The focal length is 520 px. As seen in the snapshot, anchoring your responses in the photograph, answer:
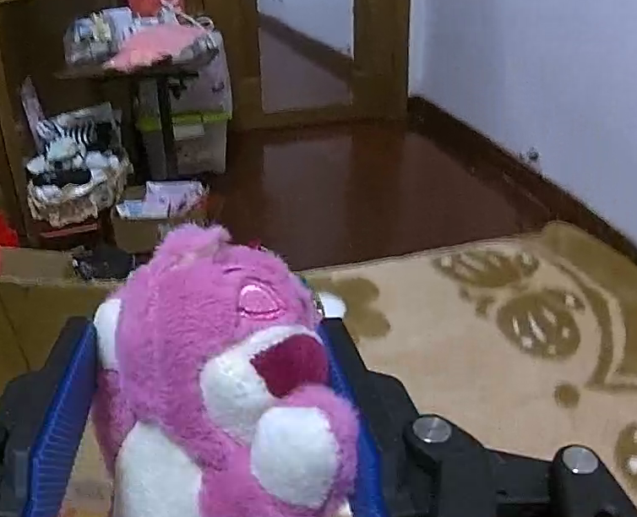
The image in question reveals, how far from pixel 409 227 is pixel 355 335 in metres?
1.115

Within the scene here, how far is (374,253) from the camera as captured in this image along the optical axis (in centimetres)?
141.5

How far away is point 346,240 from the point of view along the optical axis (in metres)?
1.463

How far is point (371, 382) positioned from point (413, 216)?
1516 mm

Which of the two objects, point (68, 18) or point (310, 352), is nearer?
point (310, 352)

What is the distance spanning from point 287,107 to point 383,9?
0.577 meters

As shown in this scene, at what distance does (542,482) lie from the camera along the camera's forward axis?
0.078 meters

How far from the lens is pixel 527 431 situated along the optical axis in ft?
1.175

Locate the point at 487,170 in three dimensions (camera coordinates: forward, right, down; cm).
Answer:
(182.1, 62.8, -30.2)

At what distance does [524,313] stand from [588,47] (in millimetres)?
1144

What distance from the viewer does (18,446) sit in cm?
6.8

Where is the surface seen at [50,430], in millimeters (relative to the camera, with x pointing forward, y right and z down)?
(75, -43, 30)

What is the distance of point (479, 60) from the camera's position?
1735 millimetres

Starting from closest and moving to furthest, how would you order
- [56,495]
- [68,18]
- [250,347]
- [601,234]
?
[56,495]
[250,347]
[68,18]
[601,234]

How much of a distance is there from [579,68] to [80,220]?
1.435m

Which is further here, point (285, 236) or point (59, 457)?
point (285, 236)

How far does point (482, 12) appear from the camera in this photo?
64.55 inches

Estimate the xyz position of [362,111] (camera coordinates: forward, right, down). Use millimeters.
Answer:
(2173, 199, -621)

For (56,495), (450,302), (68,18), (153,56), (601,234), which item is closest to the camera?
(56,495)

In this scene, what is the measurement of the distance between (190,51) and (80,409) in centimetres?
113.3

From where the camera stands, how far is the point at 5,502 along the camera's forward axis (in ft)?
0.194

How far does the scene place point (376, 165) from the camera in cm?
186.9

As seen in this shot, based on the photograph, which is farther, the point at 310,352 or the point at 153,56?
the point at 153,56
